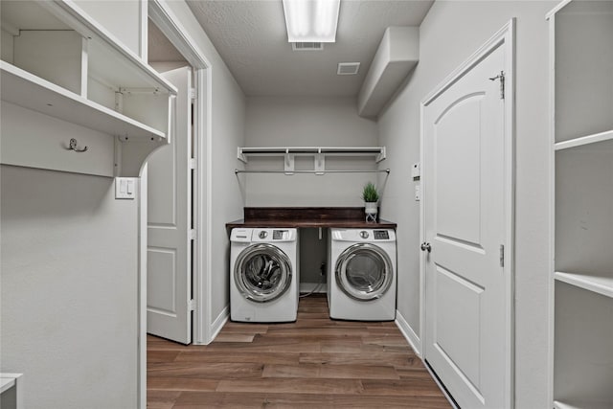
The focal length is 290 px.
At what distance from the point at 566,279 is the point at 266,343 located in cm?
208

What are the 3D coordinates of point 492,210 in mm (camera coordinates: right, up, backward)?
(822, -25, -1269)

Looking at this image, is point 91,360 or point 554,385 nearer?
point 554,385

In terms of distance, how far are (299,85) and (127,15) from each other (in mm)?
2206

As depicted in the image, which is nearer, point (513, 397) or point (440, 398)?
point (513, 397)

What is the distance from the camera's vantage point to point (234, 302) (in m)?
2.67

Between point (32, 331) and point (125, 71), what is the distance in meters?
0.86

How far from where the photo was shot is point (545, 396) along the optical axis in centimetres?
98

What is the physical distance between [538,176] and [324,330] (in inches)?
79.9

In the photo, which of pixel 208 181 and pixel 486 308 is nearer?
pixel 486 308

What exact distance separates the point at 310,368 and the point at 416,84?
221 centimetres

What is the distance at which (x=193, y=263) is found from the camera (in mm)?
2246

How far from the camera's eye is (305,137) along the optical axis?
3.63 m

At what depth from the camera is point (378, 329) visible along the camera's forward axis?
2.52 m

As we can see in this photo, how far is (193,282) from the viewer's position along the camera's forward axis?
224 centimetres

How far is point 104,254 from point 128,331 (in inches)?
16.3

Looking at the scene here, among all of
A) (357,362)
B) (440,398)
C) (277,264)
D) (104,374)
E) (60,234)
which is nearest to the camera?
(60,234)

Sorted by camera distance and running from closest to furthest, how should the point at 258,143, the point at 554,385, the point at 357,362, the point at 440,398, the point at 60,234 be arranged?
the point at 554,385 → the point at 60,234 → the point at 440,398 → the point at 357,362 → the point at 258,143

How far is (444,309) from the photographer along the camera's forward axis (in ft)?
5.62

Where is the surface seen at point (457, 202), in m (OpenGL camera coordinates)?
(0.83, 0.01, -1.58)

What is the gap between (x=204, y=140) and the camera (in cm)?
226

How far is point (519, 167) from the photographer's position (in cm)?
110

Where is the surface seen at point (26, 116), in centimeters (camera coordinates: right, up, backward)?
(-77, 24, -79)
